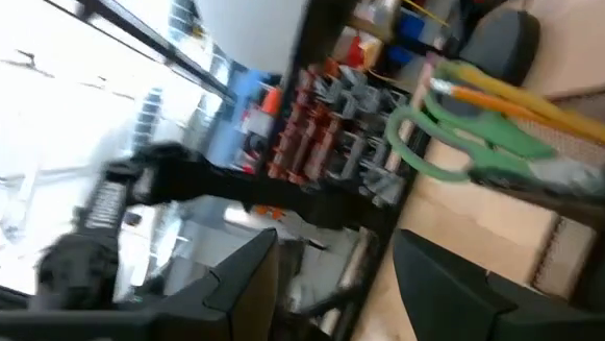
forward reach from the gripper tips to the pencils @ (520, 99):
9.1 centimetres
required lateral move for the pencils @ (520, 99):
Right
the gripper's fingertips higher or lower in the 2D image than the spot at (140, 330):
Higher
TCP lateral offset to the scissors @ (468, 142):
Right 9.5 centimetres
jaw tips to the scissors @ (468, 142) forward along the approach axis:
11.5 centimetres
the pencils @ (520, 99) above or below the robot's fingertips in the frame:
Above
